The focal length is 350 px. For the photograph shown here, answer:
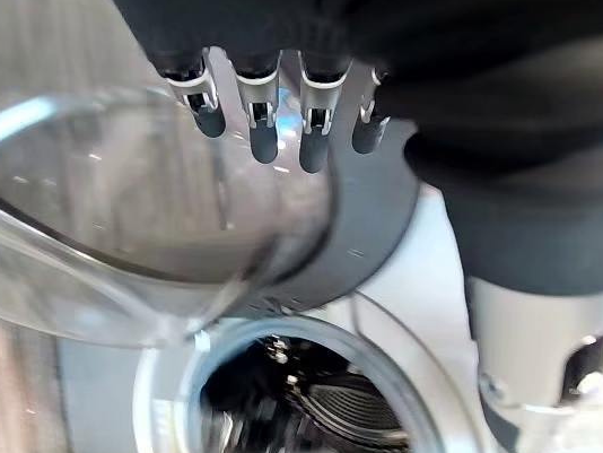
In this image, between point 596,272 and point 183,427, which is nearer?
point 596,272

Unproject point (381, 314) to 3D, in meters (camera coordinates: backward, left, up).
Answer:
(-0.387, -0.087, -0.097)

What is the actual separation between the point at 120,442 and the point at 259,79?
0.587m

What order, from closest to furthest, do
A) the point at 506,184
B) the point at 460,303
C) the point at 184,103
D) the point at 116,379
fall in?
the point at 506,184
the point at 184,103
the point at 460,303
the point at 116,379

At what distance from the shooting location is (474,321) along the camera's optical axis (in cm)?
9.1

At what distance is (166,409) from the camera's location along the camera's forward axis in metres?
0.484

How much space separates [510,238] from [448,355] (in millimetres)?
340

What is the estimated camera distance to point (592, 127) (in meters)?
0.050

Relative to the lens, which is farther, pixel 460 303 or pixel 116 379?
pixel 116 379

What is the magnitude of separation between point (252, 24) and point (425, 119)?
36 mm

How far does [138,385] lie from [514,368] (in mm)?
539

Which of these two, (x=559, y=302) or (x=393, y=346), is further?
(x=393, y=346)

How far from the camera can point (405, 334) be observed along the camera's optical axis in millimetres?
377

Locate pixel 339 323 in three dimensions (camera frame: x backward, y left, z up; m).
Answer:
(-0.406, -0.044, -0.113)

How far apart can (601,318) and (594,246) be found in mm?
22

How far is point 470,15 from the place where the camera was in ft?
0.152

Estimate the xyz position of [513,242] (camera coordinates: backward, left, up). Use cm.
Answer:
(-6.7, -4.0, -0.3)

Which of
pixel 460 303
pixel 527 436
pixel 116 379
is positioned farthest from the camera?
pixel 116 379

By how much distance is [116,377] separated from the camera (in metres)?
0.514

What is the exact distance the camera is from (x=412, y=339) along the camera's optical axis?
0.374 meters

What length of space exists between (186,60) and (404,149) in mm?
57

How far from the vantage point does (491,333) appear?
8.6 centimetres

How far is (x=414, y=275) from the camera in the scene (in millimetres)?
373
